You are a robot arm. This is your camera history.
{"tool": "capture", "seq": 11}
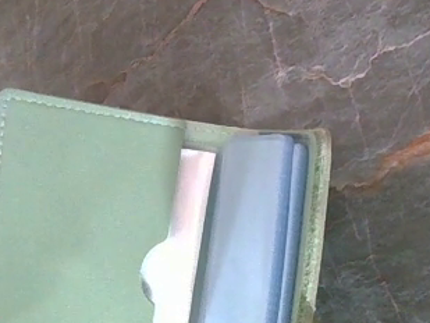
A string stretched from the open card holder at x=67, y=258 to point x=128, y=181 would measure 3.2 centimeters.
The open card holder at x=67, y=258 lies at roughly 18.6 centimeters from the camera.
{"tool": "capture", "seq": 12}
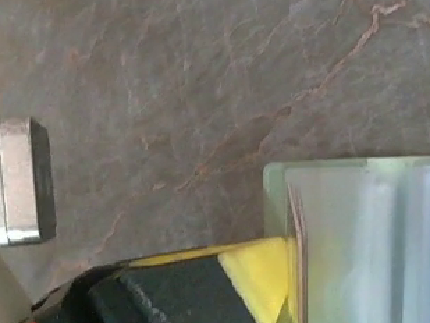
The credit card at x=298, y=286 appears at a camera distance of 20.6 centimeters.
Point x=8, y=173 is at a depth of 18.9 centimeters.
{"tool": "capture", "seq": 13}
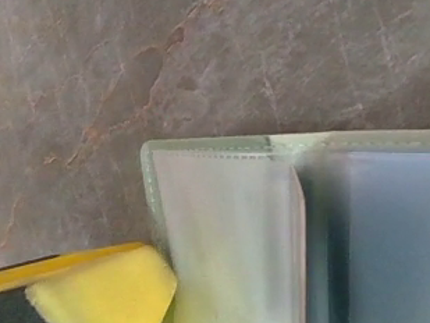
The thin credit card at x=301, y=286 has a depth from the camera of 11.4 centimeters.
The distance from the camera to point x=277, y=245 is 12.3 centimeters.
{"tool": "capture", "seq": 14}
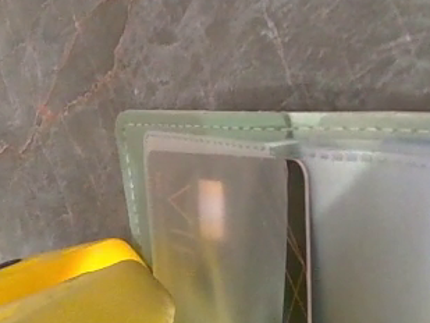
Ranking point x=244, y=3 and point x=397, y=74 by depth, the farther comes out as point x=244, y=3.
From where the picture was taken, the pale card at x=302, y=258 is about 9.0 centimeters away.
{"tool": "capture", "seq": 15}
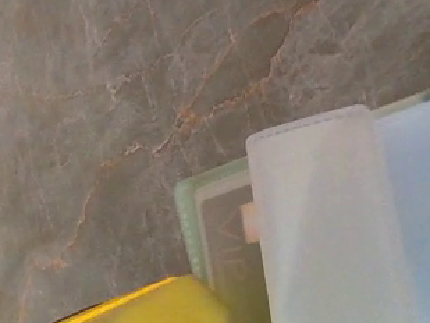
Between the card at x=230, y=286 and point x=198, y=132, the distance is 5.1 centimeters.
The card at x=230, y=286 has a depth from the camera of 17.2 centimeters.
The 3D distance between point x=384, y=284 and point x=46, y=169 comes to 24.9 centimeters.
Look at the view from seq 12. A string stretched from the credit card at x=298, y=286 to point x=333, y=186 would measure 4.1 centimeters.
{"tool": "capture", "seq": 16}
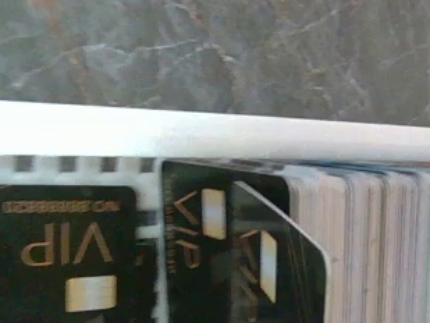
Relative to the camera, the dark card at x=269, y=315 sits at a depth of 9.0 centimeters.
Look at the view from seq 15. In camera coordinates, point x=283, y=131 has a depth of 10.6 centimeters.
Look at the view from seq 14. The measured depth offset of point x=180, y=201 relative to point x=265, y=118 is 2.4 centimeters.
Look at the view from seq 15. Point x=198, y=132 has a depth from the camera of 18.4 centimeters.
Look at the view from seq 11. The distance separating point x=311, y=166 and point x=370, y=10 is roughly 5.8 centimeters.
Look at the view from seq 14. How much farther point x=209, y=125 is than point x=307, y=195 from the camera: 2.5 centimeters.
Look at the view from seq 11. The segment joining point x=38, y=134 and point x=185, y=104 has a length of 5.5 centimeters.
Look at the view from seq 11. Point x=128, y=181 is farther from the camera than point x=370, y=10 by 2.7 centimeters.
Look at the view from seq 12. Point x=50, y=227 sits 20.2 centimeters from the camera.
